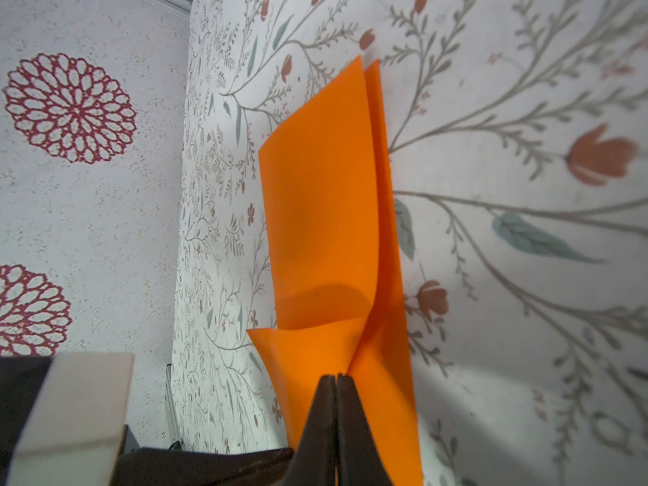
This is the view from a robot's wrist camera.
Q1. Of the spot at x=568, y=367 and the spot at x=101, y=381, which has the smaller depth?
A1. the spot at x=568, y=367

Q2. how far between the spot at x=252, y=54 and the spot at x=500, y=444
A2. 27.9 centimeters

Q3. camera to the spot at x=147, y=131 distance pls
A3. 56.3 centimeters

